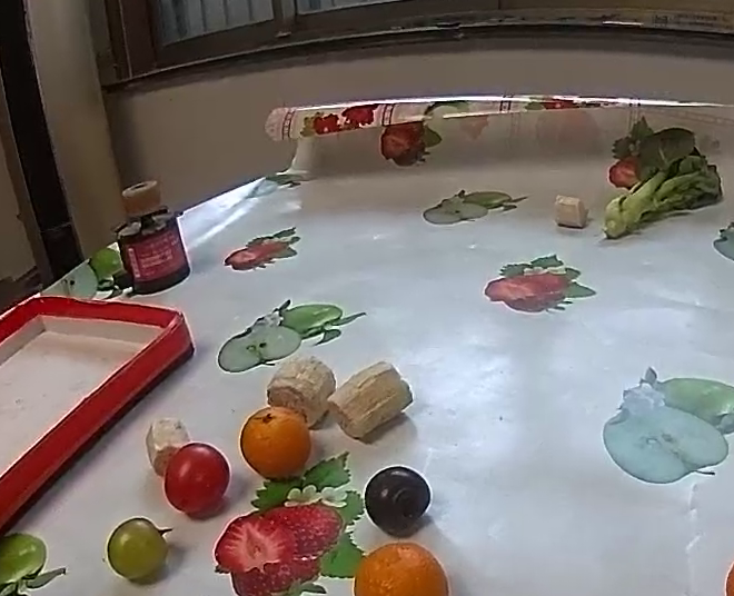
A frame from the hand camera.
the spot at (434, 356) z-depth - 399 millimetres.
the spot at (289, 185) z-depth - 792 millimetres.
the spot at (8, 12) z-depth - 1744 millimetres.
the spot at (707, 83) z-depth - 1195 millimetres.
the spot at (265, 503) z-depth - 311 millimetres.
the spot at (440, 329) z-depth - 426 millimetres.
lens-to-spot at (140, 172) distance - 2320 millimetres.
